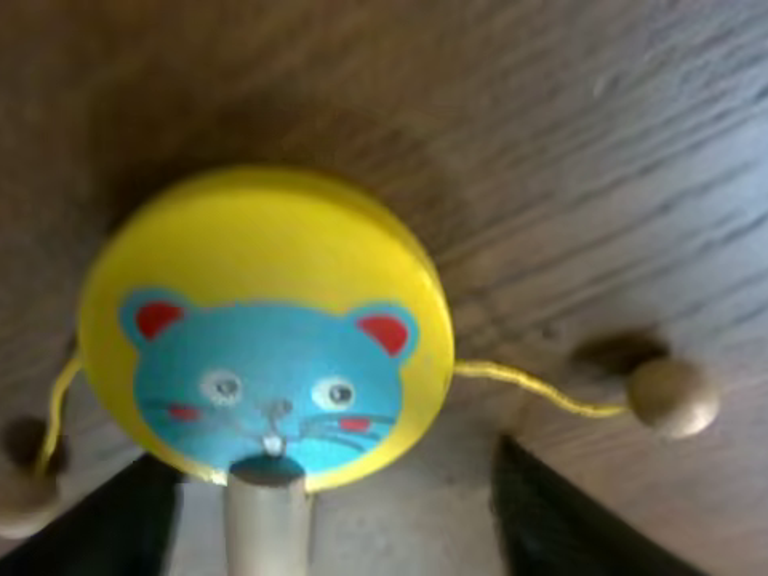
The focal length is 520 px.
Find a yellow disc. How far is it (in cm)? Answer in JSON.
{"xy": [264, 322], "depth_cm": 6.5}
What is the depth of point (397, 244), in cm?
6.2
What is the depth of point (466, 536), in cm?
11.2
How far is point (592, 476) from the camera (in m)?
0.099
